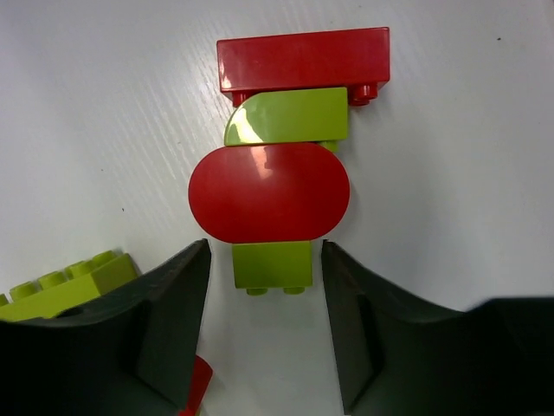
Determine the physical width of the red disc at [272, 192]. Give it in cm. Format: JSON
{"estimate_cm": 3.7}

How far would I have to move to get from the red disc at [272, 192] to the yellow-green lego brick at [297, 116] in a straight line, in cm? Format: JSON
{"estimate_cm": 3.0}

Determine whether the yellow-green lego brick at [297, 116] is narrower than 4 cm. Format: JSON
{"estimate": true}

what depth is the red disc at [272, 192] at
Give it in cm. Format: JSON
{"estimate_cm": 13.1}

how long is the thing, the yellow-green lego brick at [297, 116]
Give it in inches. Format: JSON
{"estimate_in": 1.8}

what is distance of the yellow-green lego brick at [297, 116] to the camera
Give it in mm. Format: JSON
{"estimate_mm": 127}

